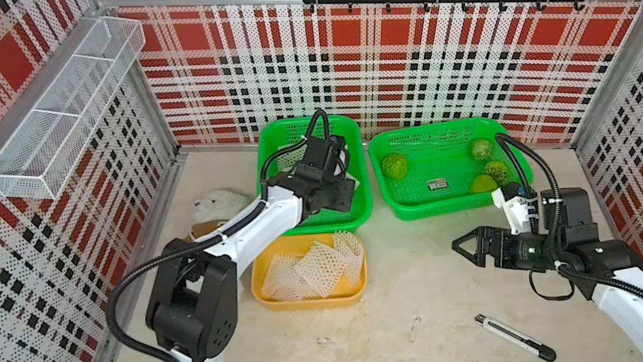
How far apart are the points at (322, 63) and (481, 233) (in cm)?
61.6
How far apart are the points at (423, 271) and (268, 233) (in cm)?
50.3
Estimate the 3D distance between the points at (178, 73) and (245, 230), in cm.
70.1
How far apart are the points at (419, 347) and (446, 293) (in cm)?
13.8
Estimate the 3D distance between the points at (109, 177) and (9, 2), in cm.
39.0
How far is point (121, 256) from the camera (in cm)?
102.1
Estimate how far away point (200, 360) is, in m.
0.514
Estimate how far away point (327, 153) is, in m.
0.742
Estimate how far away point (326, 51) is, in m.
1.054
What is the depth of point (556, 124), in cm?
123.3
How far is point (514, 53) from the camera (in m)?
1.063
